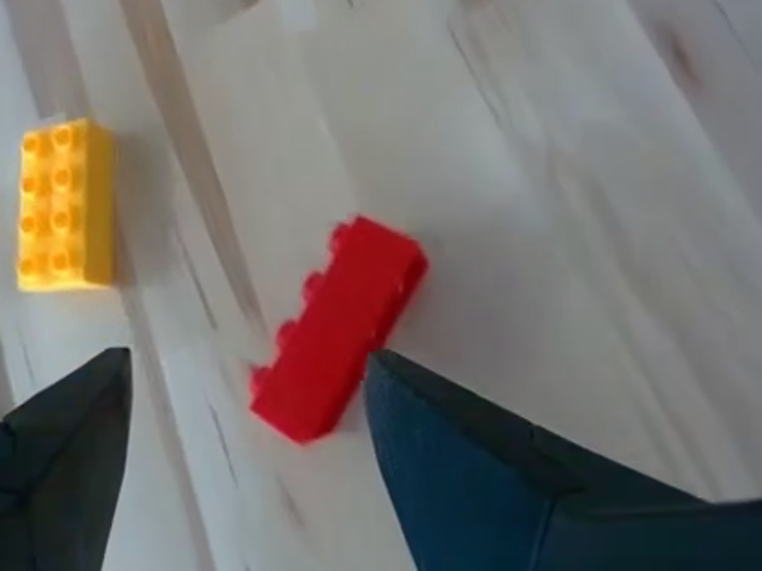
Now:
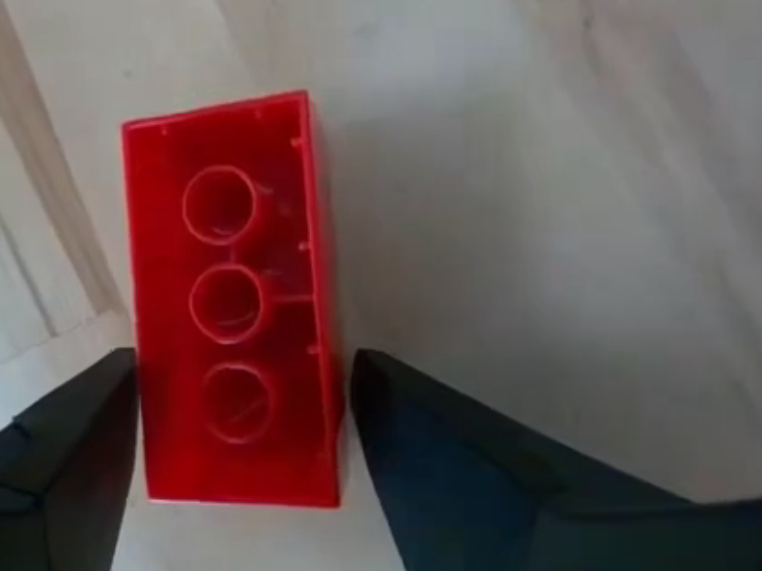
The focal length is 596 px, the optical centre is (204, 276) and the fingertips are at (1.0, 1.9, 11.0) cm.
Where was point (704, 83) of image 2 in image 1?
[622, 219]
